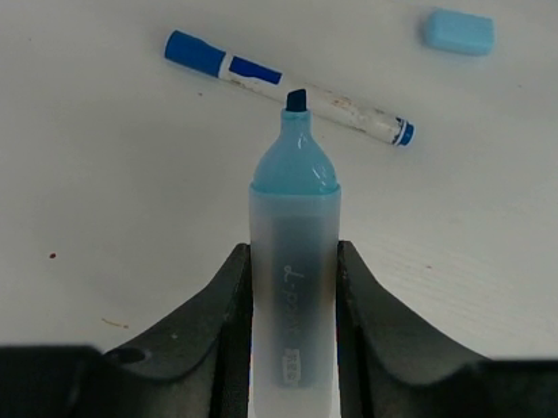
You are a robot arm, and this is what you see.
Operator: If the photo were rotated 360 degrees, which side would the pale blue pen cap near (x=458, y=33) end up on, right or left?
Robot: right
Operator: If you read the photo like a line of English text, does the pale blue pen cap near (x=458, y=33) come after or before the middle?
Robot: after
